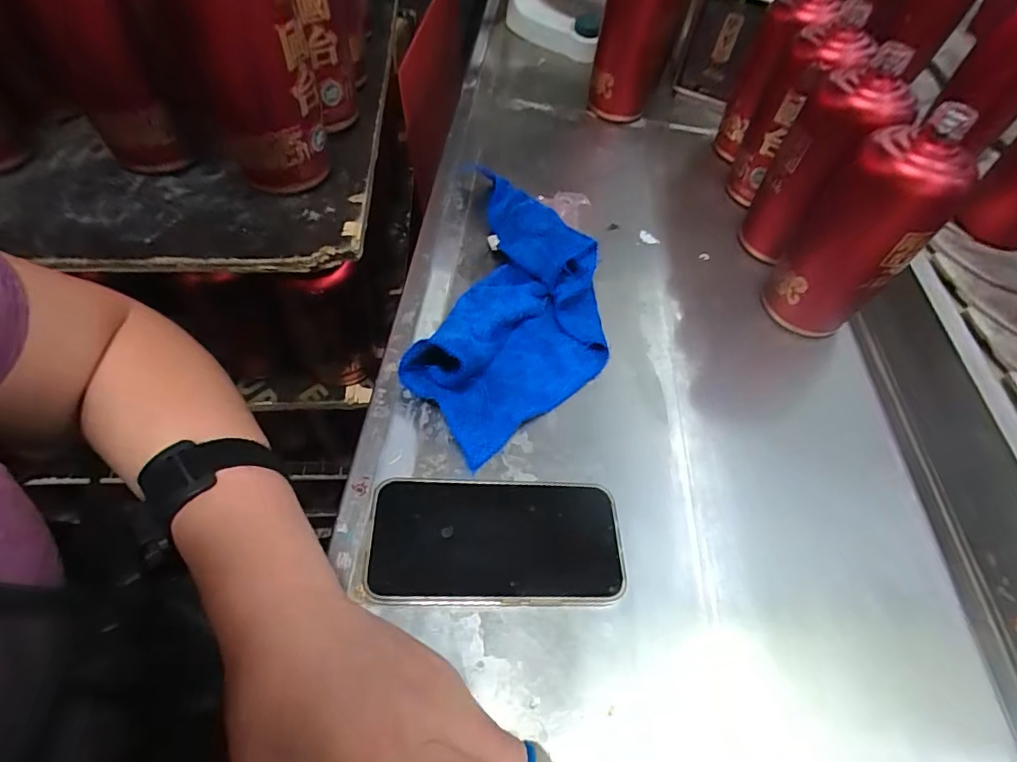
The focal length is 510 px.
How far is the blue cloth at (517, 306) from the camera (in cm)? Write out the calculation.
Edges: (563, 221), (466, 466)
True span across the view: about 22.8 cm
Apparent span = sqrt((563 - 466)^2 + (466 - 221)^2) = 264 px
Depth = focal length * true span / apparent span = 510 * 22.8 / 264 = 44.0 cm
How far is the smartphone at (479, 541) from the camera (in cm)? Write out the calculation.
Edges: (370, 539), (620, 542)
True span across the view: about 15.7 cm
Apparent span = sqrt((620 - 370)^2 + (542 - 539)^2) = 250 px
Depth = focal length * true span / apparent span = 510 * 15.7 / 250 = 32.0 cm
